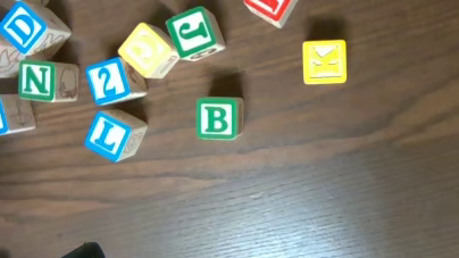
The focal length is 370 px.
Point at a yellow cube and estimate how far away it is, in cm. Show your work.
Location: (325, 52)
Edge pixels: (303, 61), (345, 61)
Size in the image = 345 - 303 = 42 px
Physical size ~ 3.0 cm
Distance = focal length * physical size / size in the image = 370 * 3.0 / 42 = 26.4 cm
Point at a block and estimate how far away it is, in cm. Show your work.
Location: (116, 135)
Edge pixels: (94, 124), (137, 146)
Size in the image = sqrt((137 - 94)**2 + (146 - 124)**2) = 48 px
Physical size ~ 3.6 cm
Distance = focal length * physical size / size in the image = 370 * 3.6 / 48 = 27.8 cm
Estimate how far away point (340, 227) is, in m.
0.307
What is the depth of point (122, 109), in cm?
30.9
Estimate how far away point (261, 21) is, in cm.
29.3
